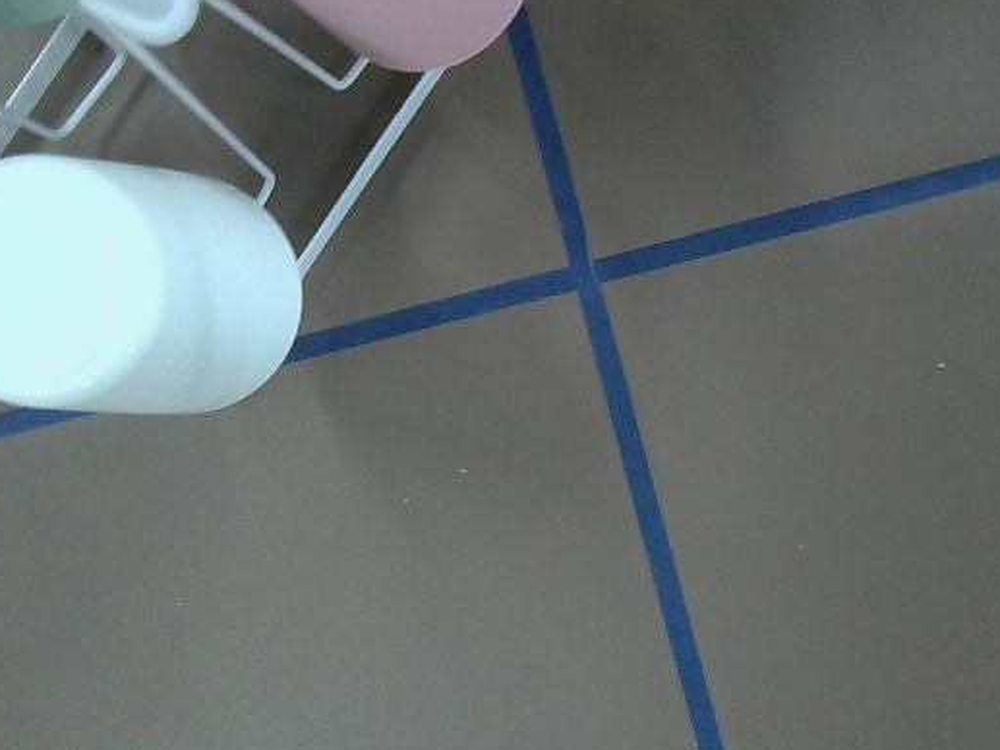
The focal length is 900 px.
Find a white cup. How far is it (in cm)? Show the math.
Location: (80, 283)
Edge pixels: (94, 410), (117, 164)
Span in pixels = sqrt((117 - 94)**2 + (410 - 164)**2) = 247 px
Actual span ~ 5.7 cm
Depth = focal length * actual span / span in pixels = 900 * 5.7 / 247 = 20.8 cm
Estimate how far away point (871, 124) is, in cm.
34.7
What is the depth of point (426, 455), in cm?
35.5
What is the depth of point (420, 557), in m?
0.356
